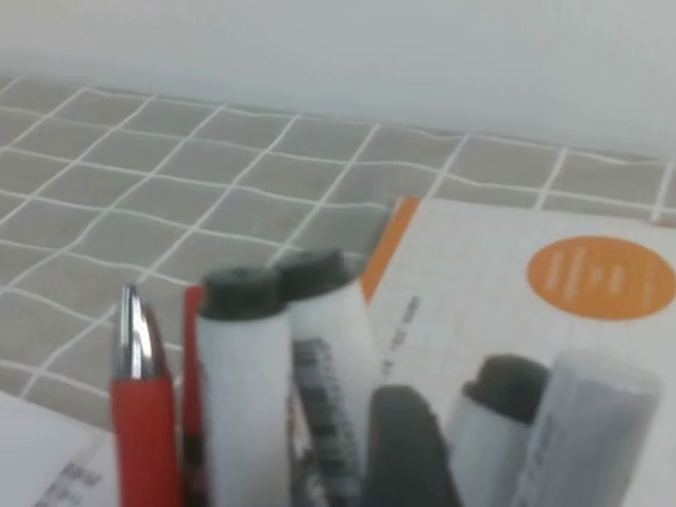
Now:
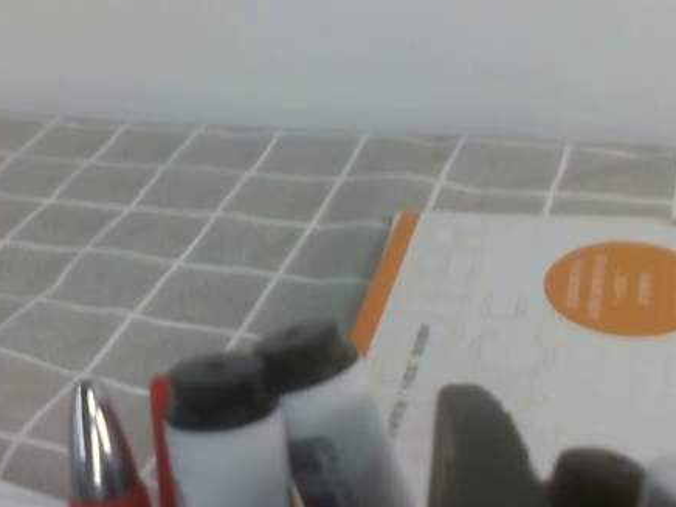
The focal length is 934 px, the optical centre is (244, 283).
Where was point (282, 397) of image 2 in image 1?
[292, 303]
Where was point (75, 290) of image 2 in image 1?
[96, 246]
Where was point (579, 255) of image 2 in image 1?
[561, 246]
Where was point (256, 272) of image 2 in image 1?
[265, 242]
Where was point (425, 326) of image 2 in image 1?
[416, 298]
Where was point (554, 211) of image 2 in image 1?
[545, 207]
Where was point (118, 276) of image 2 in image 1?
[137, 236]
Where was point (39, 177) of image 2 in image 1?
[66, 140]
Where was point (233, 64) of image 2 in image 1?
[257, 48]
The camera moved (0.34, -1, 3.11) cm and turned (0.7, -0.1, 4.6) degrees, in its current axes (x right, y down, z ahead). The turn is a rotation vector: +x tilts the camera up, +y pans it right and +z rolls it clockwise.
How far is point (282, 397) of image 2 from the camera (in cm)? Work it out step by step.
Match in image 1: (292, 303)
Lens distortion: small
Without the rotation = (292, 303) rotated by (-0.7, 0.1, -4.6) degrees = (296, 310)
Shift in y = 310 - 397 = -87 px
Pixels from centre = 310 - 283 = 27 px
Depth = (focal length * move down - pixels from centre * move ahead) / shift = (934 * (-1) - 27 * 3.11) / (-87) = (-934 - 83.97) / (-87) = -1017.97 / (-87) = 11.7 cm
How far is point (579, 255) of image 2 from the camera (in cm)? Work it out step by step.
Match in image 1: (561, 246)
Lens distortion: small
Without the rotation = (561, 246) rotated by (-0.7, 0.1, -4.6) degrees = (559, 232)
Shift in y = 232 - 255 = -23 px
Pixels from centre = 232 - 283 = -51 px
Depth = (focal length * move down - pixels from centre * move ahead) / shift = (934 * (-1) - (-51) * 3.11) / (-23) = (-934 - (-158.61)) / (-23) = -775.39 / (-23) = 33.7 cm
